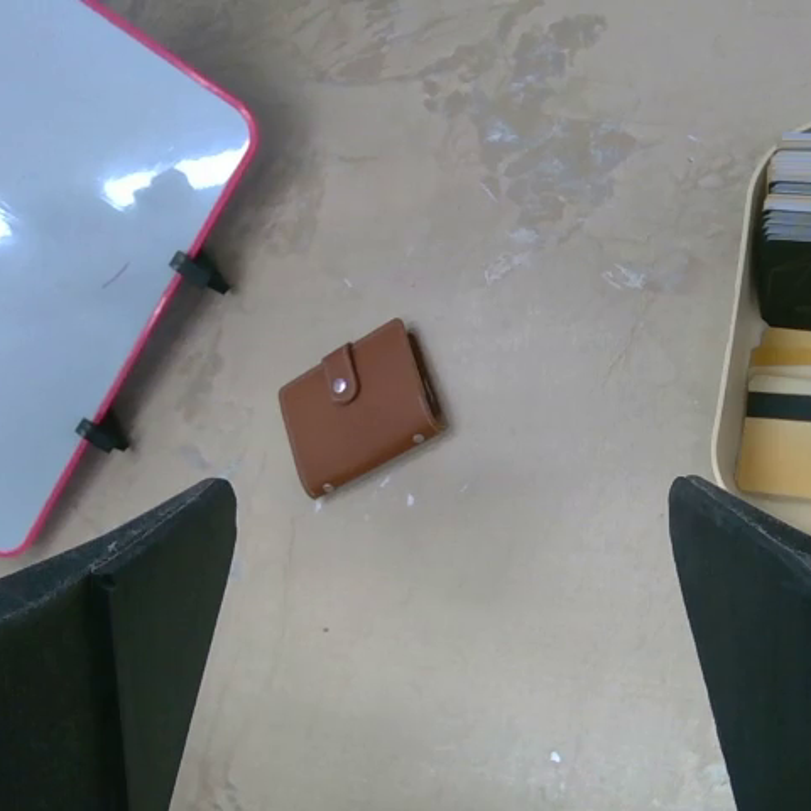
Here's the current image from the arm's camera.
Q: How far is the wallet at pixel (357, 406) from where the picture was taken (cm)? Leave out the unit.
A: 45.9
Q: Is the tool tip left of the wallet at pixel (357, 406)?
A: no
